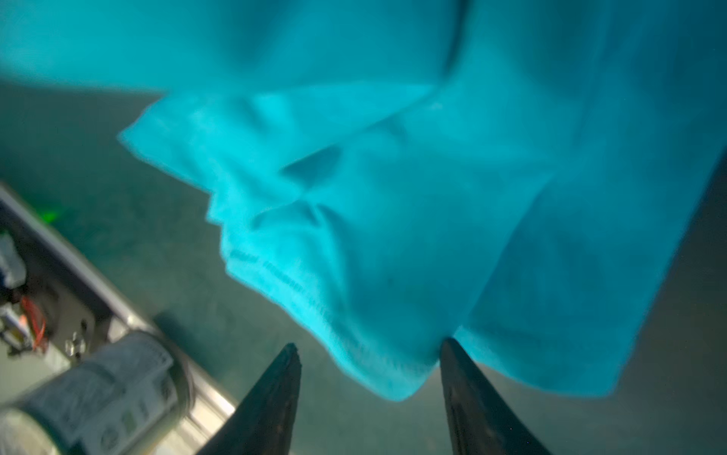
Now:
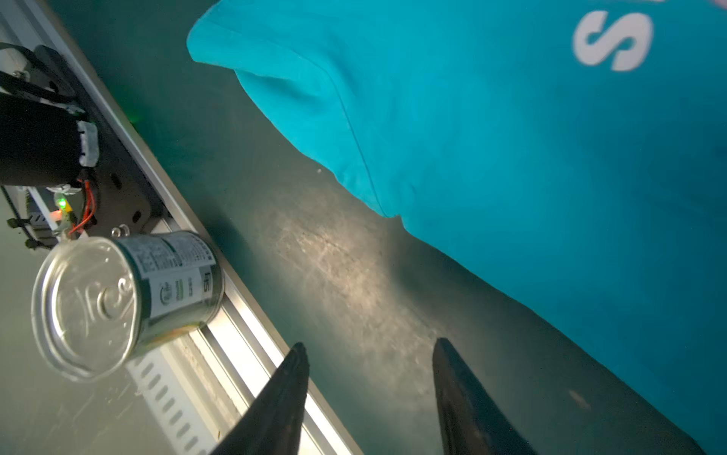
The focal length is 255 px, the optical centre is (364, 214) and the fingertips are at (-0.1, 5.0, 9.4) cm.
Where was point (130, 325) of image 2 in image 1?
out of view
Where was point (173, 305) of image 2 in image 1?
[123, 441]
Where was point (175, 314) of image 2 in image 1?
[133, 448]
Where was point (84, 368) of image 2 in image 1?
out of view
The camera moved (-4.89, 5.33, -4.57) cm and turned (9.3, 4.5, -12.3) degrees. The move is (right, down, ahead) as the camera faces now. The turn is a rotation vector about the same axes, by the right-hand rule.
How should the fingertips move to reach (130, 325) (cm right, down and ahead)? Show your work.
Same point in image 1: out of view, so can't triangulate
Estimated depth ≈ 13.6 cm
Right of the camera ≈ -12.5 cm
Down from the camera ≈ 5.6 cm
Offset = (right, down, depth) - fingertips = (-12.5, 5.6, 13.6) - (-0.1, 5.0, 9.4) = (-12.4, 0.6, 4.2) cm
Between the fingers? no
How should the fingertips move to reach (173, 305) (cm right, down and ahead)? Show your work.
Same point in image 1: (123, 441)
Lens distortion: small
Without the rotation = (123, 441) rotated by (-9.3, -4.5, 12.3) degrees = (-29, 478)
Shift in x = -29 - 173 = -202 px
Pixels from centre = -29 - 364 = -393 px
Depth = (focal length × move right - pixels from centre × move ahead) / shift = (255 × (-4.89) - (-393) × (-4.57)) / (-202) = (-1246.95 - 1796.01) / (-202) = -3042.96 / (-202) = 15.1 cm
Right of the camera ≈ -11.4 cm
Down from the camera ≈ 5.0 cm
Offset = (right, down, depth) - fingertips = (-11.4, 5.0, 15.1) - (-0.1, 5.0, 9.4) = (-11.3, 0.0, 5.7) cm
Between the fingers? no
